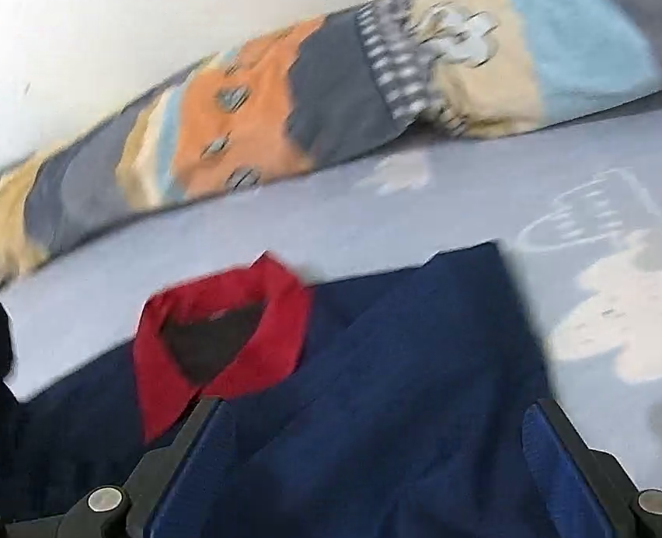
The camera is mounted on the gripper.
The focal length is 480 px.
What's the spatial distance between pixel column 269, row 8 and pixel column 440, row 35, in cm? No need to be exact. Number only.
63

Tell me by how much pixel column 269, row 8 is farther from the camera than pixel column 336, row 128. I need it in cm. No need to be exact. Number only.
43

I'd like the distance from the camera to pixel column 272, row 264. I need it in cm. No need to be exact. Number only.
41

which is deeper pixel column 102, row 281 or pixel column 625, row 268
pixel column 102, row 281

